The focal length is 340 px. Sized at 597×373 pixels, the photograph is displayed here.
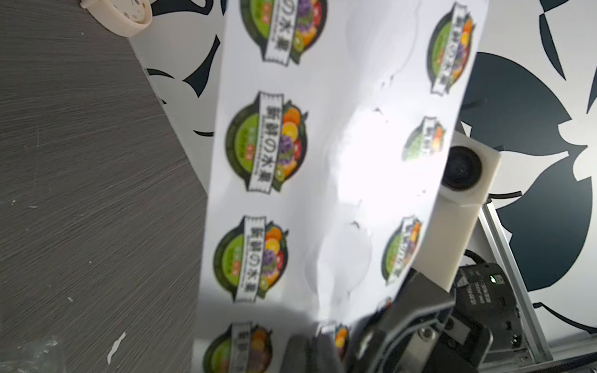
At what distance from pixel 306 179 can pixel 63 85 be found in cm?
49.0

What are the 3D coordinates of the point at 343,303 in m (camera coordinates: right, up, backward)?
(0.013, -0.030, -0.095)

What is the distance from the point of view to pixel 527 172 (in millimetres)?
558

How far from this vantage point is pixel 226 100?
0.235ft

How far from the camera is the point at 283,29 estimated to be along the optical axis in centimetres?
6.9

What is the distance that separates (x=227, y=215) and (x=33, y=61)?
0.480 meters

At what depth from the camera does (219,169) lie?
7.6 cm

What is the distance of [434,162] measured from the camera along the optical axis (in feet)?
0.312

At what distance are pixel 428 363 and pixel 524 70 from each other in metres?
0.521

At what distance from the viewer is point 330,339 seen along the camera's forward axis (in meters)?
0.089

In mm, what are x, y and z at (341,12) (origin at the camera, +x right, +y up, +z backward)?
(10, 36, -71)

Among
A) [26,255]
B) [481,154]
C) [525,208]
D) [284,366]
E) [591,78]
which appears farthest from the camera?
[525,208]

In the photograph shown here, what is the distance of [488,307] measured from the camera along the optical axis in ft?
0.735

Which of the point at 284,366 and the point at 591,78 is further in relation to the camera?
the point at 591,78

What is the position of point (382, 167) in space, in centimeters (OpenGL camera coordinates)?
(2.2, 0.5, -8.7)

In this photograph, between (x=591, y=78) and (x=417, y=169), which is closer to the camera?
(x=417, y=169)

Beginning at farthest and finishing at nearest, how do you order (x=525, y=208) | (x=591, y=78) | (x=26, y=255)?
(x=525, y=208) → (x=591, y=78) → (x=26, y=255)

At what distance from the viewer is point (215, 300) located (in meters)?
0.085

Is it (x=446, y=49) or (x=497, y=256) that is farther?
(x=497, y=256)

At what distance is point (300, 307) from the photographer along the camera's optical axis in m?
0.091

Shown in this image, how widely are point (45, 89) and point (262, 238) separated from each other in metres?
0.466

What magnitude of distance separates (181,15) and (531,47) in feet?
1.991

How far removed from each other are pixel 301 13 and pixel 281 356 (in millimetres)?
81
